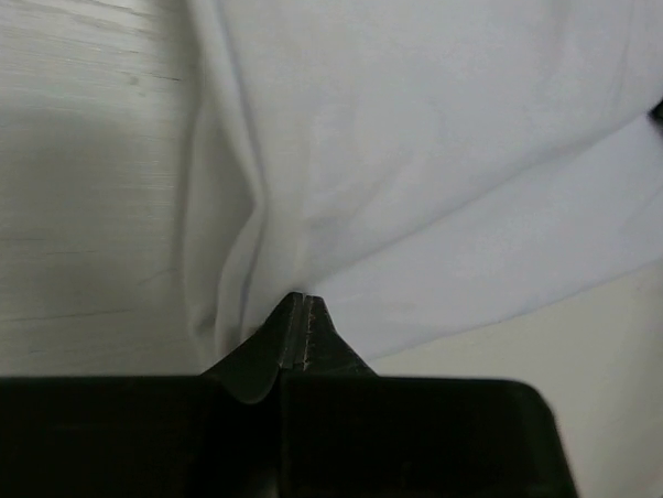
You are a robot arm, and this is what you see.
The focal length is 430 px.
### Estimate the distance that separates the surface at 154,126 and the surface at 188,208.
Measured in 3D, the distance from the surface at 154,126 to the surface at 188,208 is 24 mm.

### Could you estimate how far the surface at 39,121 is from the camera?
Seen from the camera, the surface at 39,121 lies at a depth of 100 mm.

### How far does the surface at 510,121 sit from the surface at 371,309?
As the crow flies, the surface at 371,309 to the surface at 510,121 is 94 mm.

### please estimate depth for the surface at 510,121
The range from the camera to the surface at 510,121 is 175 mm.

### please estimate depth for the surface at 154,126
The range from the camera to the surface at 154,126 is 113 mm.

